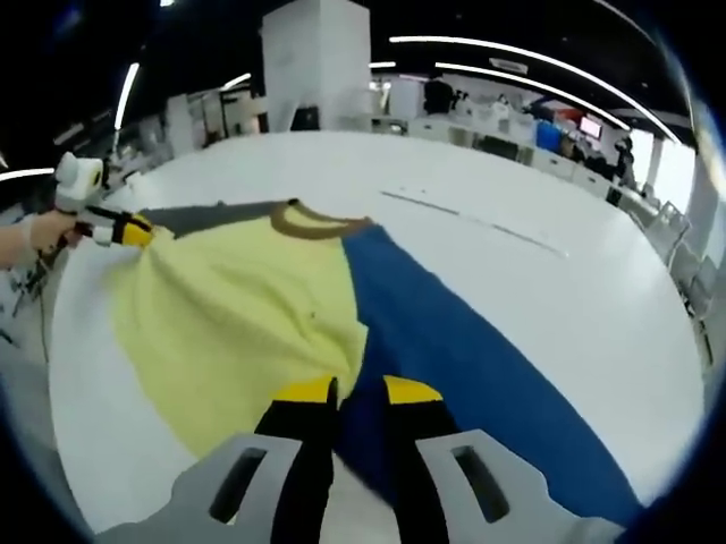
Of the two, the surface at (462,241) and the surface at (246,274), which one is farther back?
=> surface at (462,241)
Of the two, the surface at (236,120) and the surface at (208,436), which one is farther back?
=> surface at (236,120)
Of the two, the surface at (378,244) and the surface at (349,441), which one is farther back?
=> surface at (378,244)
i need the depth for the surface at (372,282)
I need it in centimetres. Just the number.
=> 19.7
In three-dimensional space, how far apart are the surface at (462,241) and the surface at (208,436), in centimetres? Just the number.
=> 28.7
distance from the surface at (349,441) to the surface at (246,274), in centimetres? Just the number.
=> 15.3
